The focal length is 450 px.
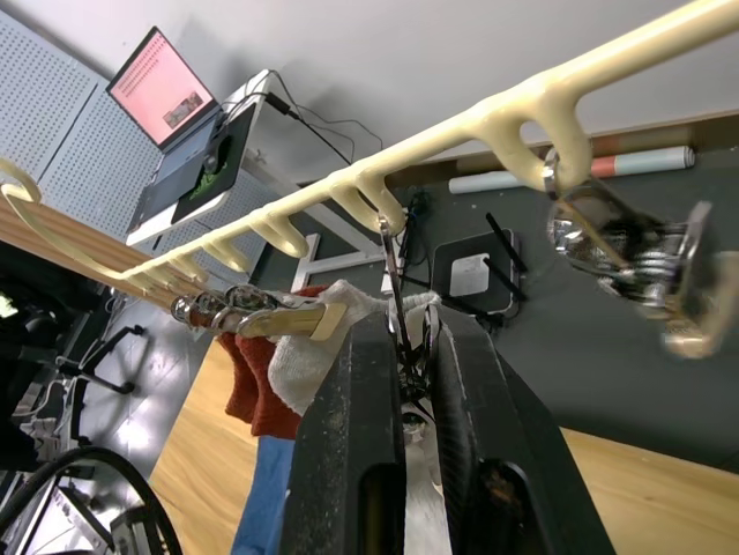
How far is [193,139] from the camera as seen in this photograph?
1.22 metres

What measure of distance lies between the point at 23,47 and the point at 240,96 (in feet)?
2.52

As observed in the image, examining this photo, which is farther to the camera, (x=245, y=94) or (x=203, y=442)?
(x=245, y=94)

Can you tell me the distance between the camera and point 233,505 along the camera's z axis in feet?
1.55

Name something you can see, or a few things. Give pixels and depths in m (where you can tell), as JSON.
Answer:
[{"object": "pale yellow-green clip hanger", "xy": [462, 125]}, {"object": "small metal clip", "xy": [398, 328], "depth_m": 0.092}]

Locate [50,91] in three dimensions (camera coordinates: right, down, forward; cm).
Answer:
(-98.5, -56.1, 137.4)

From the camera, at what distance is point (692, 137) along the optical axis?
3.112 feet

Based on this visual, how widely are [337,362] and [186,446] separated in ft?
1.95

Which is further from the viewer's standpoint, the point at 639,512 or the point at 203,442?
the point at 203,442

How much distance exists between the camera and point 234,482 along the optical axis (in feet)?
1.59

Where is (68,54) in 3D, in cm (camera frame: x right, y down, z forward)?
(-94.6, -68.8, 140.0)

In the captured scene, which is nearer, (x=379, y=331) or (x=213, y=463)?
(x=379, y=331)

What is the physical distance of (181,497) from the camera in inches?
21.30

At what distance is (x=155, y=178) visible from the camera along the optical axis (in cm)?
132.9

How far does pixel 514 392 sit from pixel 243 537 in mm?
437

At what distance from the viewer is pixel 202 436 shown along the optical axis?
567mm

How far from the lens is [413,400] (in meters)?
0.09
